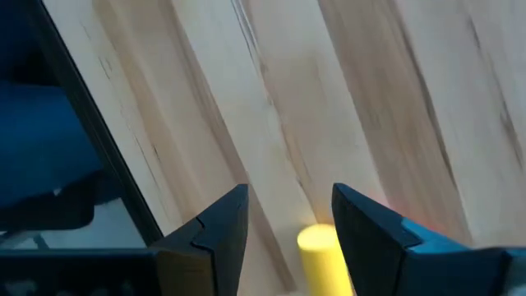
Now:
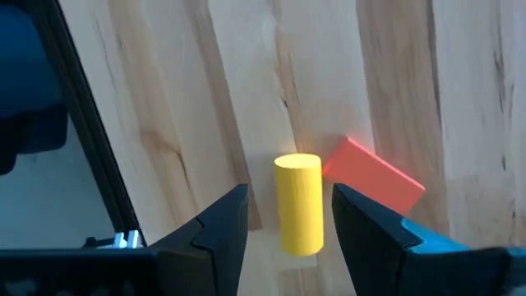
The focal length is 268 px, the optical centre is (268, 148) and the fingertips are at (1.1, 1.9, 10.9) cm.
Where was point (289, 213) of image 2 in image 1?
[316, 285]
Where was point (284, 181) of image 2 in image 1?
[306, 258]
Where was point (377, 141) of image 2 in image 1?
[392, 205]
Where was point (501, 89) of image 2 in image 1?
[516, 147]
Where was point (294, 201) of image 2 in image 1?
[318, 275]
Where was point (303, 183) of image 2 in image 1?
[327, 262]
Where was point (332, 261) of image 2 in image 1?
out of view
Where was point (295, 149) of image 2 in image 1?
[315, 219]
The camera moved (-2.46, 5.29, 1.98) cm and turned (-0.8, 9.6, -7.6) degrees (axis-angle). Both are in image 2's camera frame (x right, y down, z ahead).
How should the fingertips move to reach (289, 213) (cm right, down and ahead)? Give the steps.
Same point in image 1: (316, 285)
Lens distortion: small
Corrected for the turn = (316, 285) rotated by (0.8, -9.6, 7.6) degrees = (253, 281)
Disparity in y = 281 - 213 = 68 px
Pixels from centre = 281 - 148 = 133 px
Depth = (focal length · move down - pixels from centre · move ahead) / disparity = (268 · 5.29 - 133 · 1.98) / 68 = (1417.72 - 263.34) / 68 = 1154.38 / 68 = 17.0 cm
Right of the camera = (x - centre x) · depth / focal length = (289 - 268) · 17.0 / 268 = 1.3 cm
Down from the camera = (y - centre y) · depth / focal length = (213 - 148) · 17.0 / 268 = 4.1 cm
Offset = (right, down, depth) - fingertips = (1.3, 4.1, 17.0) - (1.1, 1.9, 10.9) = (0.2, 2.2, 6.1) cm
Between the fingers? no
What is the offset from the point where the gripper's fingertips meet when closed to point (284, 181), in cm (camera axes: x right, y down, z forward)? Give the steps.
Same point in image 1: (306, 258)
Lens distortion: small
Corrected for the turn = (306, 258) rotated by (0.8, -9.6, 7.6) degrees = (246, 254)
Disparity in y = 254 - 181 = 73 px
Pixels from centre = 254 - 148 = 106 px
Depth = (focal length · move down - pixels from centre · move ahead) / disparity = (268 · 5.29 - 106 · 1.98) / 73 = (1417.72 - 209.88) / 73 = 1207.84 / 73 = 16.5 cm
Right of the camera = (x - centre x) · depth / focal length = (284 - 268) · 16.5 / 268 = 1.0 cm
Down from the camera = (y - centre y) · depth / focal length = (181 - 148) · 16.5 / 268 = 2.0 cm
Offset = (right, down, depth) - fingertips = (1.0, 2.0, 16.5) - (1.1, 1.9, 10.9) = (-0.1, 0.1, 5.6) cm
Between the fingers? no
